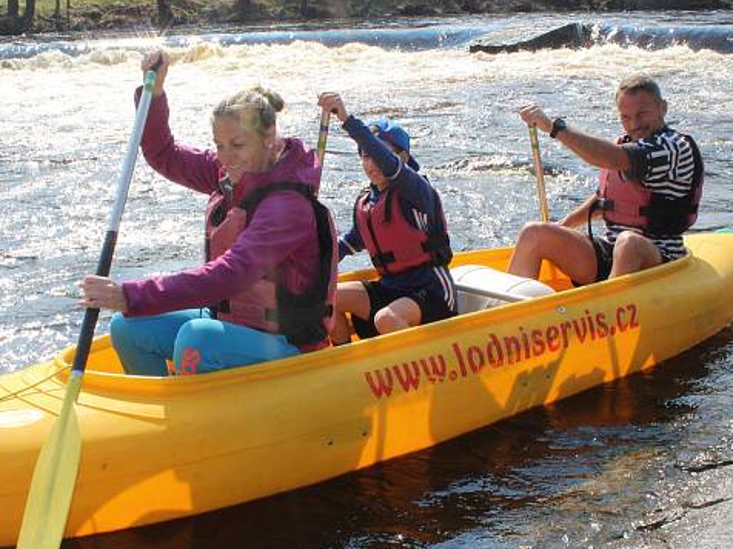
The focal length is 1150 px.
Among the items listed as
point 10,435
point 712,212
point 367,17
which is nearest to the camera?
point 10,435

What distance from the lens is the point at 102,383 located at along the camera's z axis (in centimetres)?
371

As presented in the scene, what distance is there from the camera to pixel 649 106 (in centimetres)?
510

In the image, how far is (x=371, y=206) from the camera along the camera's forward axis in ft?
14.6

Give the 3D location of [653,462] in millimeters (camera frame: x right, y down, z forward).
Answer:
(1020, 669, 4174)

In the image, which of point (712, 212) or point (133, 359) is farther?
point (712, 212)

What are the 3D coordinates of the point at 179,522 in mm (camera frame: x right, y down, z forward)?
(-614, 814, 3754)

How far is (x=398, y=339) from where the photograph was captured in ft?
13.7

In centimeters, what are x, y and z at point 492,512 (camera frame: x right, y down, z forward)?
(41, 79, 385)

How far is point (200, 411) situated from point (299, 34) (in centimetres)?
1687

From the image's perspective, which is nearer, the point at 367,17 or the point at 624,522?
the point at 624,522

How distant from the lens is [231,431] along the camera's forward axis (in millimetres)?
3705

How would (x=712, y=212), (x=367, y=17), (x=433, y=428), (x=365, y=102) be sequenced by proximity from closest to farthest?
(x=433, y=428), (x=712, y=212), (x=365, y=102), (x=367, y=17)

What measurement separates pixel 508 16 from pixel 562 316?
22.2m

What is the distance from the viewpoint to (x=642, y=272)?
5198 millimetres

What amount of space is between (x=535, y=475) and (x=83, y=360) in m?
1.65

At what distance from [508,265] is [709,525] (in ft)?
7.22

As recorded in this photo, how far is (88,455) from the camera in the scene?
137 inches

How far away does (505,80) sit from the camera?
14770mm

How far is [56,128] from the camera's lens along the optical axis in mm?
12168

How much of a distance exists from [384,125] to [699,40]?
13580 mm

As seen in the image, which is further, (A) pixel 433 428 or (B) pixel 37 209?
(B) pixel 37 209

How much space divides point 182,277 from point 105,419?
519mm
